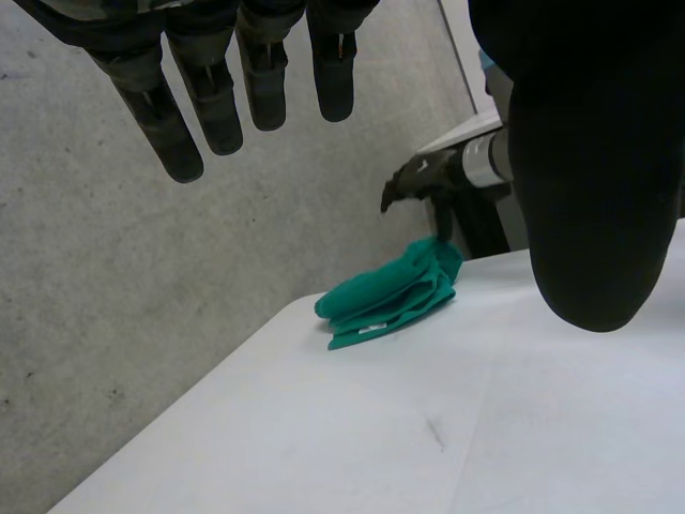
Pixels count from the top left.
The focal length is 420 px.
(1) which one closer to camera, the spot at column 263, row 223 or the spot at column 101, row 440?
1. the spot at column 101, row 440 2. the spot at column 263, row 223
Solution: 1. the spot at column 101, row 440
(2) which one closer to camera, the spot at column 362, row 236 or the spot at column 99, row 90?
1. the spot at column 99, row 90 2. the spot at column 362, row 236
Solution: 1. the spot at column 99, row 90
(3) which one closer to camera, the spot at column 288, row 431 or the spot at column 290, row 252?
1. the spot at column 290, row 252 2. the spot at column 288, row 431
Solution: 2. the spot at column 288, row 431
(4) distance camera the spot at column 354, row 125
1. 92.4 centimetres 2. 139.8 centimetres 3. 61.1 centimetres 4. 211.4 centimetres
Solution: 2. 139.8 centimetres
